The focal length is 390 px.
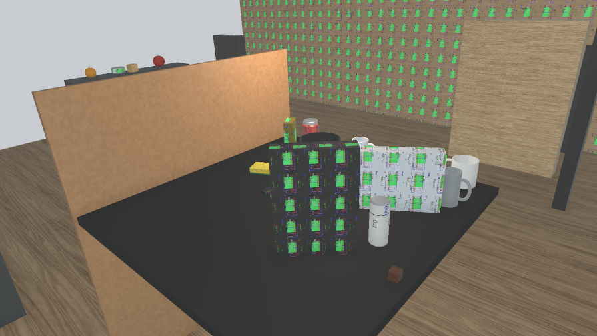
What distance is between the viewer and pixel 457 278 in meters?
2.038

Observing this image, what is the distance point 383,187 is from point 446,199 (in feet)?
0.680

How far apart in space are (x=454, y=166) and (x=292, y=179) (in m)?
0.681

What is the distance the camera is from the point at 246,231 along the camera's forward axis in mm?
1153

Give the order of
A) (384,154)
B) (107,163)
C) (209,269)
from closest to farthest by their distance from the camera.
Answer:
1. (209,269)
2. (384,154)
3. (107,163)

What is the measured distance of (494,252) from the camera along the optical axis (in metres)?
2.227

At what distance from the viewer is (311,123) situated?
5.603ft

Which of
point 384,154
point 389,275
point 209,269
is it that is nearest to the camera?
point 389,275

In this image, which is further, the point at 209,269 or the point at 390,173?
the point at 390,173

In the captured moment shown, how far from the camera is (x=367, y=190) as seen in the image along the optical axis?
1.216 metres

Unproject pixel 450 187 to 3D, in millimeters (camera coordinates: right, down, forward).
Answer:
(469, 61, 1203)

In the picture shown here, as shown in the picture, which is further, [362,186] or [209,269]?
[362,186]

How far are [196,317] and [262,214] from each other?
0.436 metres

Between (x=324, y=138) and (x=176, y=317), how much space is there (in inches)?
39.64

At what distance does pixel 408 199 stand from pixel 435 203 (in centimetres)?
8.0

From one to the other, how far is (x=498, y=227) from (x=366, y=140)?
1.395 m

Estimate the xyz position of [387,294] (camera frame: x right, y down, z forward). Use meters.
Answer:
(0.203, 0.288, 0.887)

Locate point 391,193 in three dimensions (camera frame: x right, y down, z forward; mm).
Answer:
(288, 80, 1205)

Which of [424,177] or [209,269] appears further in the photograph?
[424,177]

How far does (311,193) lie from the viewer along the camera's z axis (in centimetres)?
95.5

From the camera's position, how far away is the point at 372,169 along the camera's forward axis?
3.888ft

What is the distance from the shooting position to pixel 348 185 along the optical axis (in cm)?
94.8

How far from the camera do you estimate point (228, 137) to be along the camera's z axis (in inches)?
65.55
